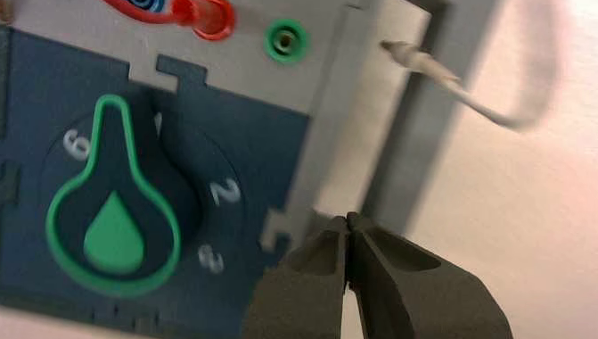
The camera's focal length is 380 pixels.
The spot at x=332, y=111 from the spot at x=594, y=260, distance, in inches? 8.7 in.
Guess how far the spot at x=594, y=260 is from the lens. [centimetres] 22.8 cm.
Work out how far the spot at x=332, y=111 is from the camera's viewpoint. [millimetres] 123 mm.
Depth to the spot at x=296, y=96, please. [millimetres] 122 mm.
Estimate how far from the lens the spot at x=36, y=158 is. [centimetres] 13.2 cm.
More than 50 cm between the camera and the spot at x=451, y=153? No.
